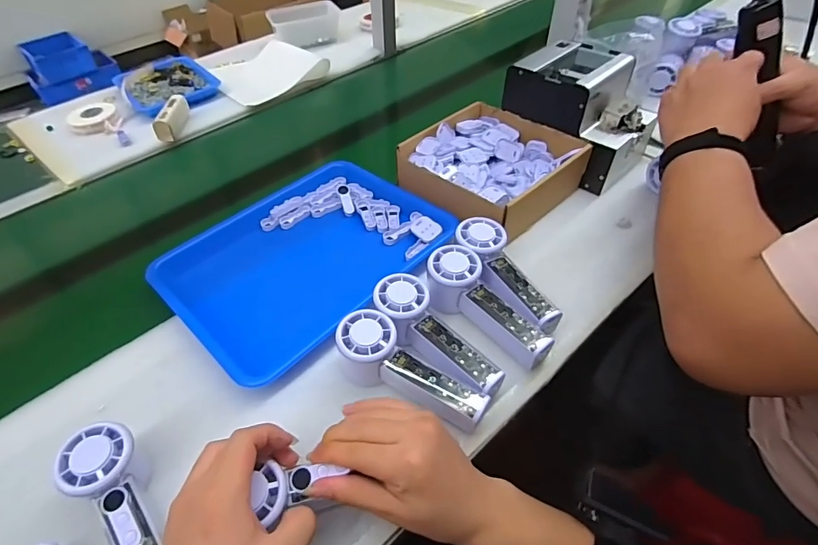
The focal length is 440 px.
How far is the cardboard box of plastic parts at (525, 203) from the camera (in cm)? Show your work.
Endpoints: (413, 135), (566, 198)
Physical size ~ 23.6 cm
Size in the image = sqrt((566 - 413)**2 + (198 - 135)**2) = 165 px
Distance = focal length * physical size / size in the image = 440 * 23.6 / 165 = 62.9 cm
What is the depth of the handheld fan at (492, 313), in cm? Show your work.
Endpoints: (430, 255), (539, 364)
Physical size ~ 16.4 cm
Size in the image = sqrt((539 - 430)**2 + (364 - 255)**2) = 154 px
Distance = focal length * physical size / size in the image = 440 * 16.4 / 154 = 46.9 cm
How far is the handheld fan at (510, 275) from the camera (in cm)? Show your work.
Endpoints: (468, 218), (551, 334)
Physical size ~ 16.2 cm
Size in the image = sqrt((551 - 468)**2 + (334 - 218)**2) = 143 px
Distance = focal length * physical size / size in the image = 440 * 16.2 / 143 = 49.8 cm
